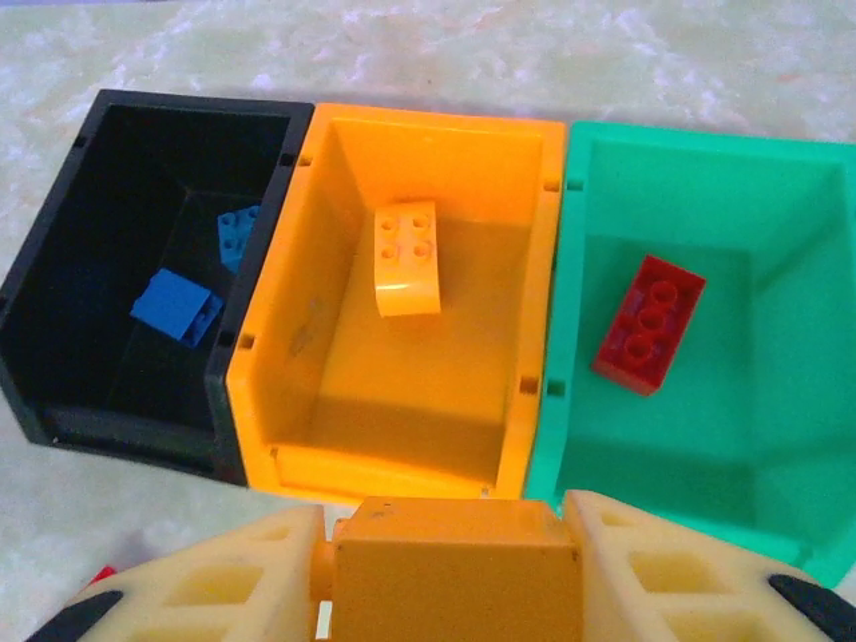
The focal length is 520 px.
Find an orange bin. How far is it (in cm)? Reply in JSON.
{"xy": [528, 335], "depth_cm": 20.1}
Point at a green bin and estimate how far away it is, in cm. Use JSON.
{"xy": [803, 348], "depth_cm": 22.2}
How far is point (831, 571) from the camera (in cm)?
19.2
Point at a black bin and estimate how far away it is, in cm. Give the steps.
Pixel: (80, 254)
Edges: (109, 455), (176, 97)
Size in the image = √((176 - 109)² + (455 - 97)²) = 364 px
True size ≈ 18.2 cm
Depth = focal length × true size / size in the image = 520 × 18.2 / 364 = 26.0 cm
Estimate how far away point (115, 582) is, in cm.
6.6
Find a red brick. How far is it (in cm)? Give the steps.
Pixel: (649, 324)
Edges: (622, 384), (677, 267)
Size in the image = √((677 - 622)² + (384 - 267)²) = 129 px
True size ≈ 6.5 cm
Depth = focal length × true size / size in the image = 520 × 6.5 / 129 = 26.2 cm
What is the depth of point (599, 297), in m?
0.28
